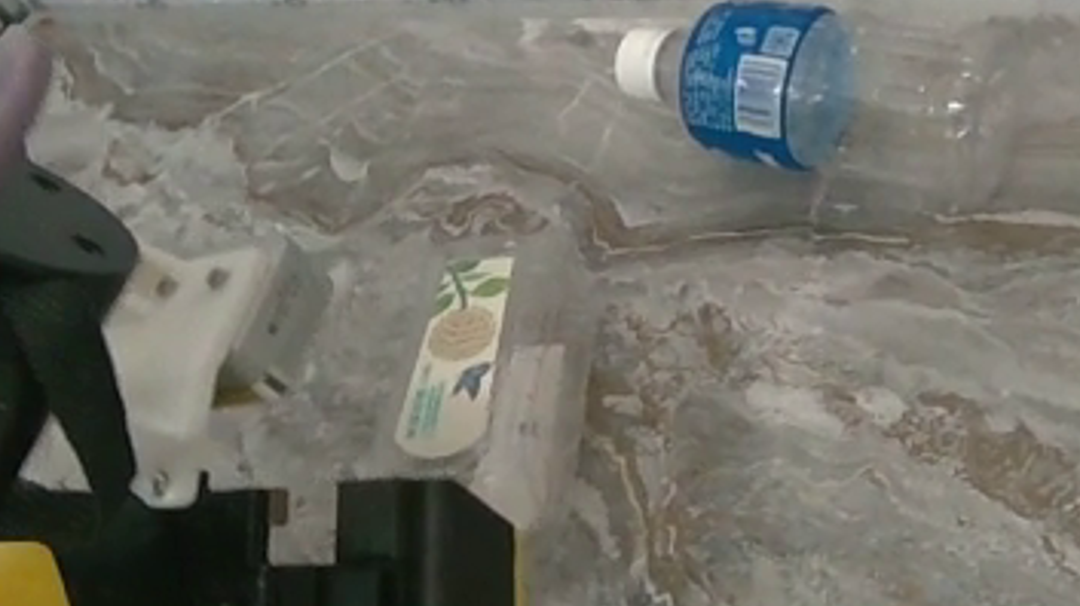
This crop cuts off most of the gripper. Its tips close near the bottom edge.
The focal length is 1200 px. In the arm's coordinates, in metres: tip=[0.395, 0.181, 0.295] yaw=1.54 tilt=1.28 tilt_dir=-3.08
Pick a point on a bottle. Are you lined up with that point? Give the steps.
Bottle: at (894, 108)
Spot straight below the gripper: below the image
Error right in the image ≈ 0.027 m
Error up in the image ≈ 0.320 m
Image right, in the arm's axes = (cos(yaw), sin(yaw)) = (cos(1.54), sin(1.54)) = (0.031, 1.000)
Image up, in the arm's axes = (-sin(yaw), cos(yaw)) = (-1.000, 0.031)
Move = error right × image right + error up × image up = 0.027 × (0.031, 1.000) + 0.320 × (-1.000, 0.031) = (-0.319, 0.037) m
Target = tip + move = (0.395, 0.181) + (-0.319, 0.037) = (0.076, 0.218) m
Length of the move = √((-0.319)² + 0.037²) = 0.321 m
Lined up (within 0.02 m)? 0.321 ≥ 0.02, so no
